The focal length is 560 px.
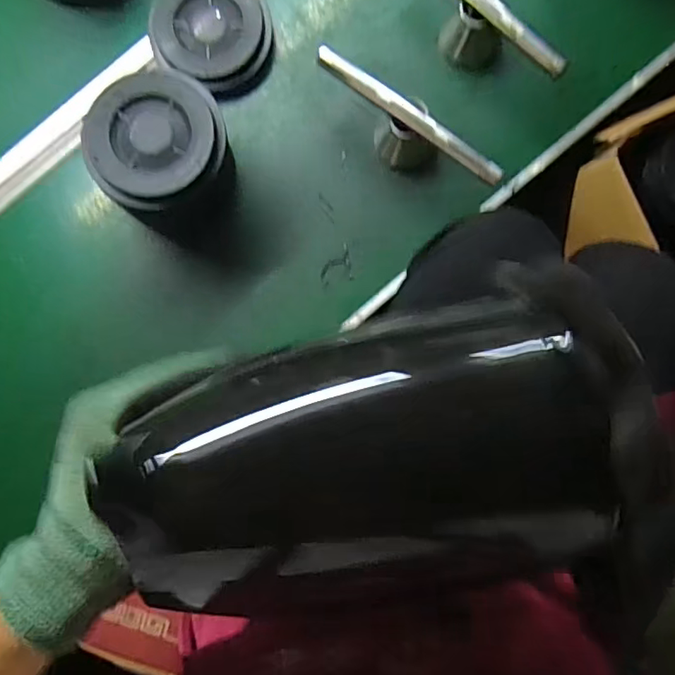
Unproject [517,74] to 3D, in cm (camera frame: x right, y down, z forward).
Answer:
(18.3, -26.8, 56.9)

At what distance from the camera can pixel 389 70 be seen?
1.929 ft

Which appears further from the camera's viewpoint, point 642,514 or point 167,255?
point 167,255

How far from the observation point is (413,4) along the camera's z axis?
576 millimetres

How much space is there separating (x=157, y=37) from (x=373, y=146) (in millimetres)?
240

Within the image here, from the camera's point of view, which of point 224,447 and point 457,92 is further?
point 457,92

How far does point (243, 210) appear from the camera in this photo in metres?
0.566

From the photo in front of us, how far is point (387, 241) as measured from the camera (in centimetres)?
57.1

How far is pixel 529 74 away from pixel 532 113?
41mm

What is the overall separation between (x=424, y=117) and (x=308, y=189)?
13.6 cm

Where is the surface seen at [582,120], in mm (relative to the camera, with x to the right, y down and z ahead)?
(244, -217, 559)

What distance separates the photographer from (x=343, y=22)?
582 millimetres

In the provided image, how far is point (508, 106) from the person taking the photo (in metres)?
0.567

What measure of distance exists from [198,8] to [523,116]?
345 mm

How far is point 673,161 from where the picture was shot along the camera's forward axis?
0.569m

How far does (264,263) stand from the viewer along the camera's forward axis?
0.564 metres

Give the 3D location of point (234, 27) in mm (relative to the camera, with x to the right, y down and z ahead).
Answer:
(-105, -315, 559)

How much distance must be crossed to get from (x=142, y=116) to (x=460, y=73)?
0.325 metres

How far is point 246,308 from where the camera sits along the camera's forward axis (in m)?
0.561

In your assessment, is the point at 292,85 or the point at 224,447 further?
the point at 292,85

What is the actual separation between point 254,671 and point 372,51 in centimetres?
56.4
